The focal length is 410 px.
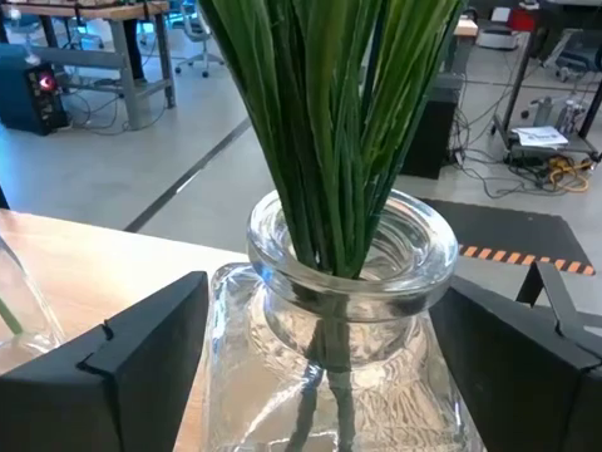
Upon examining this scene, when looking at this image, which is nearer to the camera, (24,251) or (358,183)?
(358,183)

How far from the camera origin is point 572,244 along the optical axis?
2075 millimetres

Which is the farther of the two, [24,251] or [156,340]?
[24,251]

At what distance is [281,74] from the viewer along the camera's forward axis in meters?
0.082

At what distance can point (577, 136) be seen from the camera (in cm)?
285.7

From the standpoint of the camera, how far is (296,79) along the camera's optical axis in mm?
82

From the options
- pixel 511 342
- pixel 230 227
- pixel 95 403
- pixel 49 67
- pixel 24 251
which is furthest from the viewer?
pixel 49 67

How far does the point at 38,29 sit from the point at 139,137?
144.4 centimetres

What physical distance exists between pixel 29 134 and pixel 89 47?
891 millimetres

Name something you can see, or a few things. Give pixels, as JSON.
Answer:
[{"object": "clear cut-glass vase", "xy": [346, 329]}]

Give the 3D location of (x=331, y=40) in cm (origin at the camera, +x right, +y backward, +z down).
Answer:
(0.6, -7.6, -3.5)

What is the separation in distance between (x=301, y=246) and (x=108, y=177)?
2.707 m

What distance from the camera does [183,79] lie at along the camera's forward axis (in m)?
4.288

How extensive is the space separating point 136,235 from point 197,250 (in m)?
0.051

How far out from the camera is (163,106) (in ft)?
11.840

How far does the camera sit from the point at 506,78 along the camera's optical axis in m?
4.120

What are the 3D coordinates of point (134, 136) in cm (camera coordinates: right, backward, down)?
(-126.7, -304.6, -68.3)

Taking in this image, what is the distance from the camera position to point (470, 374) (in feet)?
0.291
